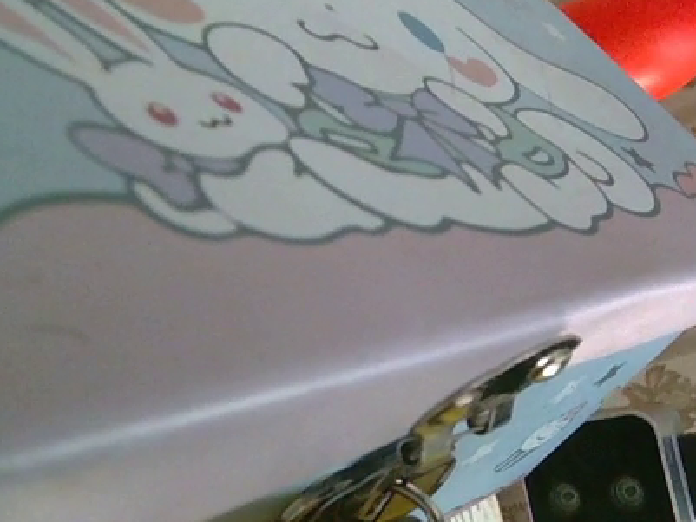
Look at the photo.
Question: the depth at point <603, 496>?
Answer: 169mm.

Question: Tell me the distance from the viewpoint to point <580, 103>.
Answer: 106mm.

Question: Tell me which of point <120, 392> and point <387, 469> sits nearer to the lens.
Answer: Point <120, 392>.

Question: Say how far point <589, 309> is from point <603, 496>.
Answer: 124mm.

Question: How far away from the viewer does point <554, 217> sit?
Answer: 76mm.

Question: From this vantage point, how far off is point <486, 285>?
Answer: 62mm.

